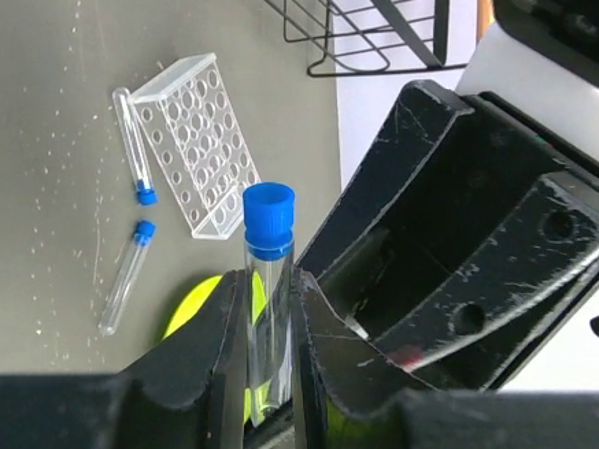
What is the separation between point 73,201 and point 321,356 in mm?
307

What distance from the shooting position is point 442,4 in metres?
0.58

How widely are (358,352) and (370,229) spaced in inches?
3.12

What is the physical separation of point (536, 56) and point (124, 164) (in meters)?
0.30

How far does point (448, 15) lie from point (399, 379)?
0.60 m

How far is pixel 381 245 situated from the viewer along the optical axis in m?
0.17

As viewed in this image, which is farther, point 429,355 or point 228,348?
point 429,355

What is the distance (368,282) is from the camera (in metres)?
0.19

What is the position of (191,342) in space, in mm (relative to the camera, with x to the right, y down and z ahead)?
(-19, 20, 92)

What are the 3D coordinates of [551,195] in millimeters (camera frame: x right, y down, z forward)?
(63, -7, 137)

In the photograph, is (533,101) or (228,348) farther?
(533,101)

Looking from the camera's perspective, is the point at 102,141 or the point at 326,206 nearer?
the point at 102,141

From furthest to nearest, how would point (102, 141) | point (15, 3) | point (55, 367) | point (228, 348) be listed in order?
point (102, 141) > point (55, 367) > point (15, 3) > point (228, 348)

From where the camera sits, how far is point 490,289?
5.67 inches

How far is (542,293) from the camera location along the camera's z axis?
13.7 cm

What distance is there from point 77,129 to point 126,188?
5.9 cm

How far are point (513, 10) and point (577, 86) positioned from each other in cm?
2.8

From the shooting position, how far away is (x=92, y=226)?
363mm

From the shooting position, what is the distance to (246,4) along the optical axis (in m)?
0.52

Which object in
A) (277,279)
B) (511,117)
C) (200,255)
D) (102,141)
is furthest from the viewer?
(200,255)

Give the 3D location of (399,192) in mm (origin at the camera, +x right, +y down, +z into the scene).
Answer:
(29, -10, 162)

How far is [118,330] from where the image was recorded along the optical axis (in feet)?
1.27

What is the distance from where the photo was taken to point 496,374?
0.17 meters
